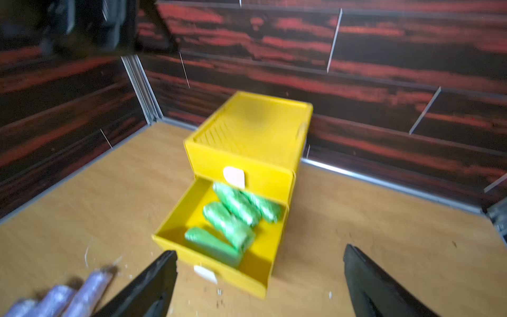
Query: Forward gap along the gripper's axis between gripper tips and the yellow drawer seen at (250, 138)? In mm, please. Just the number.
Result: 220
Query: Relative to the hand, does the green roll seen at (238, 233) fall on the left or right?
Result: left
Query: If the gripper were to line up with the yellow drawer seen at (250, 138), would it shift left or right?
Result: left
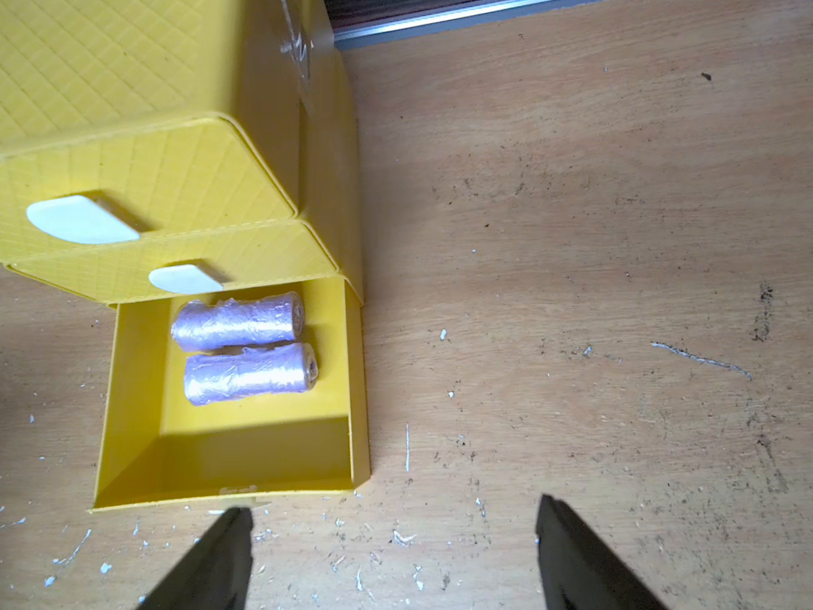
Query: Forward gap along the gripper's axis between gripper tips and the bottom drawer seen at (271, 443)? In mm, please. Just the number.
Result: 182
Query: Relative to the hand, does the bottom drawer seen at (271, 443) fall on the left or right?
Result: left
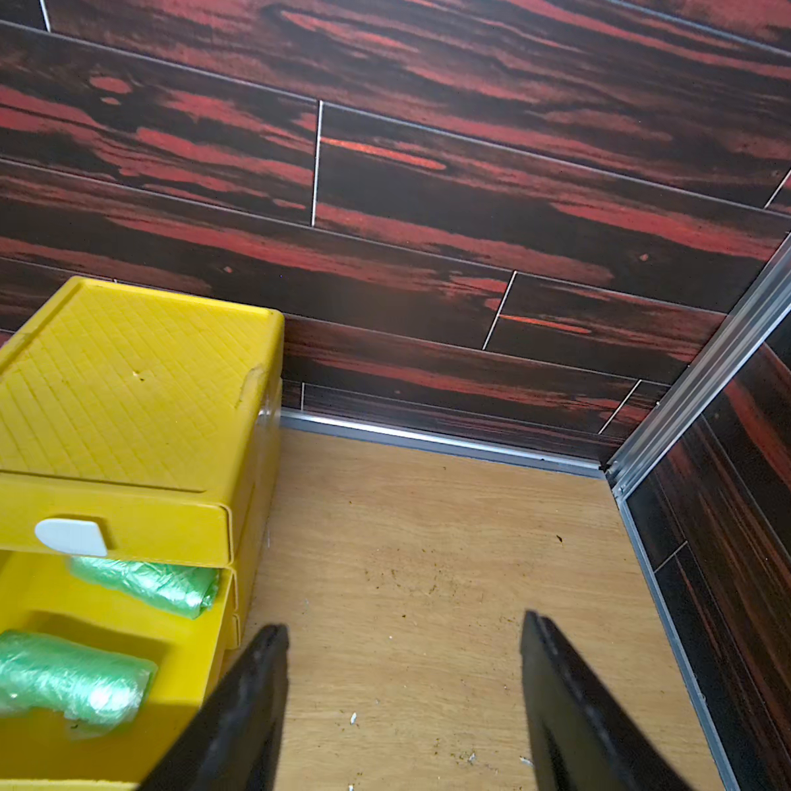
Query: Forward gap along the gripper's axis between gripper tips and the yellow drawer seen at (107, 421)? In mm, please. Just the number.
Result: 193
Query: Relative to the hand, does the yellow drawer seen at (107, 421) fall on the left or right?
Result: left
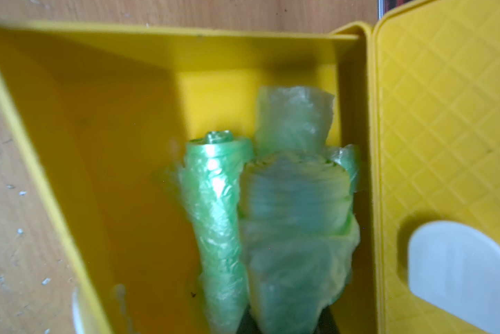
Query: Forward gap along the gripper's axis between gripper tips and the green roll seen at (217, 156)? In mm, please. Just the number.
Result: 34
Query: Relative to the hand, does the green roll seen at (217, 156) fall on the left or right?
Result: left
